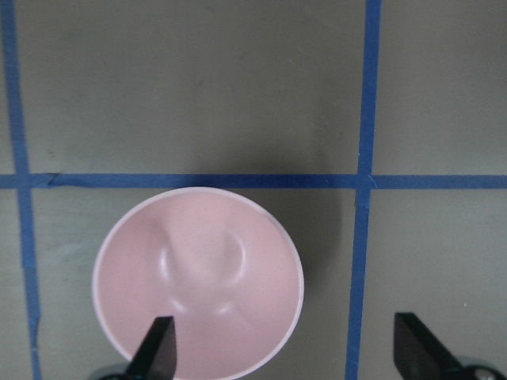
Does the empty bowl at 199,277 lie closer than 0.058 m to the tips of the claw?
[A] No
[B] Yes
A
